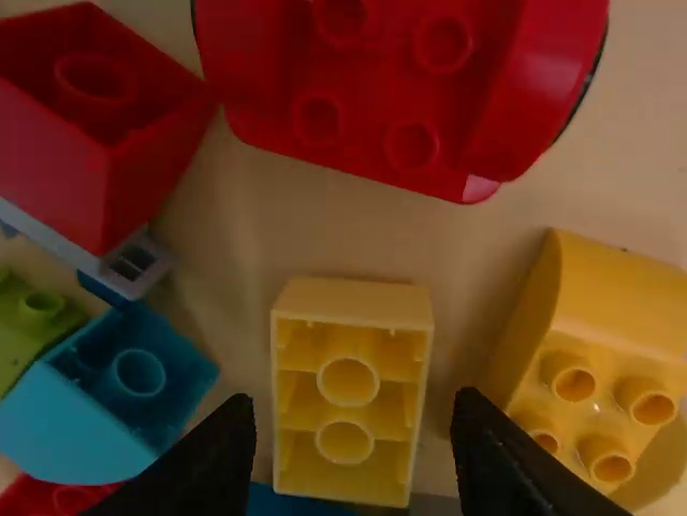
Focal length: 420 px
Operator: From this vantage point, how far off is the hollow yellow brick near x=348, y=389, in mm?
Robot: about 89 millimetres
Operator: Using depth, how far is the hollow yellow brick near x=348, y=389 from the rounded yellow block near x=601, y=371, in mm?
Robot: about 51 millimetres
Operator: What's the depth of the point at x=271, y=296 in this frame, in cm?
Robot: about 10.9 centimetres
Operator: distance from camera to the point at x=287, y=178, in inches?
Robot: about 3.8 inches
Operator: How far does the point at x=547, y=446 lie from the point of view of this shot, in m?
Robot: about 0.086 metres
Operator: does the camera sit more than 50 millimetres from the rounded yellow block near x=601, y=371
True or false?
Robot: true
